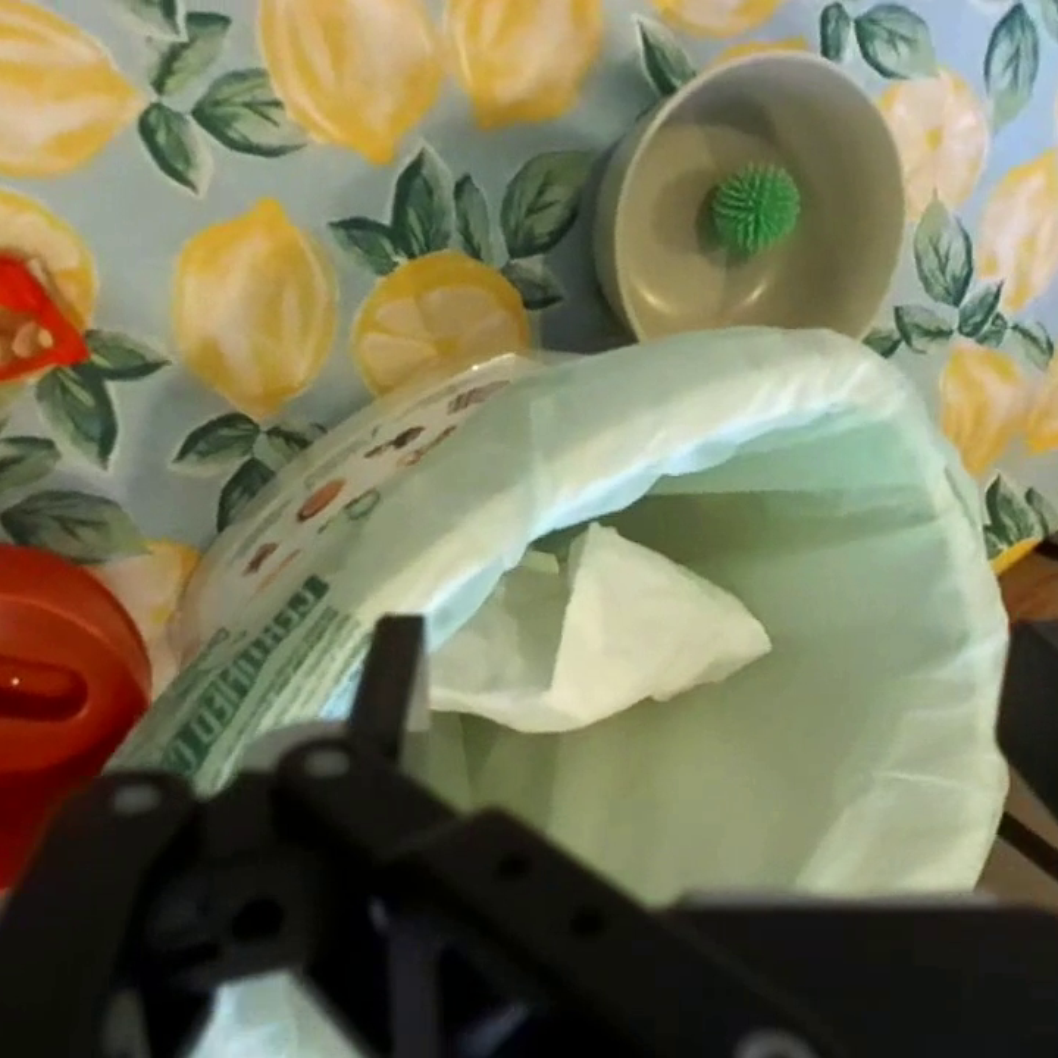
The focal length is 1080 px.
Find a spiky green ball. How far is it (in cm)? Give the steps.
Position in the image: (756, 209)
Endpoints: (707, 234), (796, 185)
Size in the image = √((796 - 707)² + (234 - 185)²) = 102 px
Physical size ≈ 4.4 cm
Depth = focal length × physical size / size in the image = 1080 × 4.4 / 102 = 46.6 cm
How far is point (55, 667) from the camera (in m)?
0.44
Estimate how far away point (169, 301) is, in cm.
43.1
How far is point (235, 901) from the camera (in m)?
0.11
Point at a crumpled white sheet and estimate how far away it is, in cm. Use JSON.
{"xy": [634, 638], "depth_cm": 36.2}
